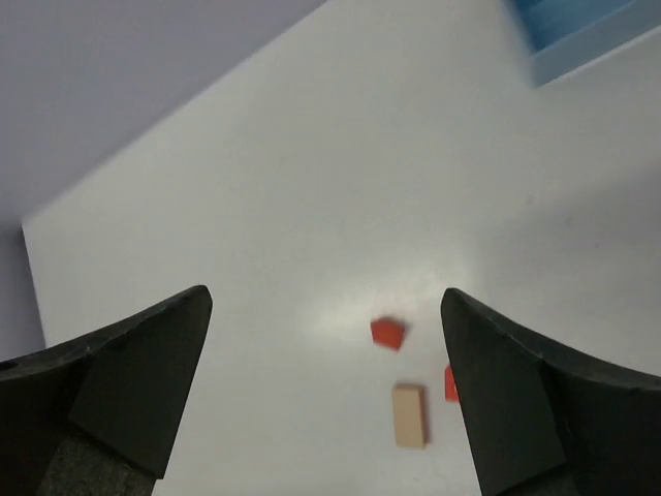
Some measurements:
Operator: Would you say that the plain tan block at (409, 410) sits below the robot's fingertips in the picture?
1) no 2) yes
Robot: 2
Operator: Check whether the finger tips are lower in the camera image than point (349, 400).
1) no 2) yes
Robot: 1
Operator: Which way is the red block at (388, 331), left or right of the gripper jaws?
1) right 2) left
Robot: 1
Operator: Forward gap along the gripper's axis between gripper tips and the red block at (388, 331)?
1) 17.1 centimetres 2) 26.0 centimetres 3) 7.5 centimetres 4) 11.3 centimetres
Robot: 4
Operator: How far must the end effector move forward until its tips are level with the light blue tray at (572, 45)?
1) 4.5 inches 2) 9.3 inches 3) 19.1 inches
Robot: 2
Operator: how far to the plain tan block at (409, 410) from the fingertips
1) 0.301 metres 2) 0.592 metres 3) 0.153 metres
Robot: 1
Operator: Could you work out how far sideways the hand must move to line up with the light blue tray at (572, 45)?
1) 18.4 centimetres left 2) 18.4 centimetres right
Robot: 2
